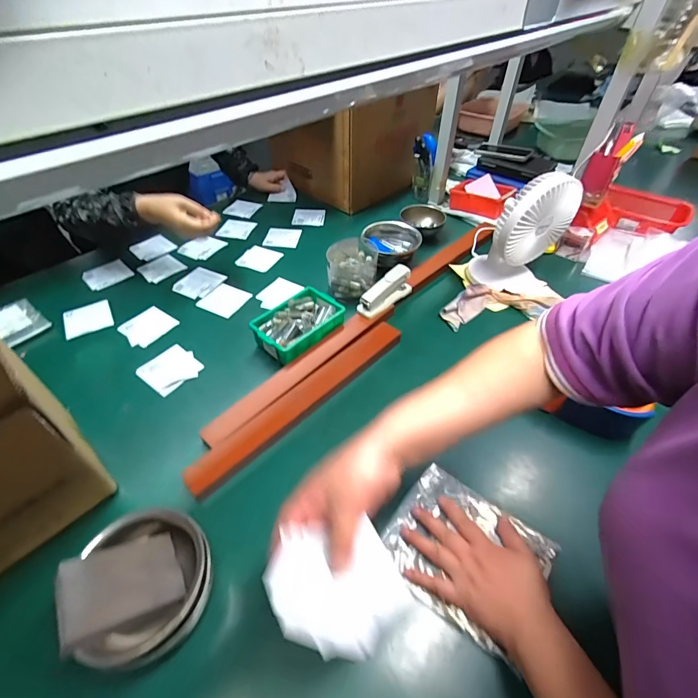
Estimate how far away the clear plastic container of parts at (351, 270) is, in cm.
76.4
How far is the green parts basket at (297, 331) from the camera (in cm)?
66.5
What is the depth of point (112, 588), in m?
0.35
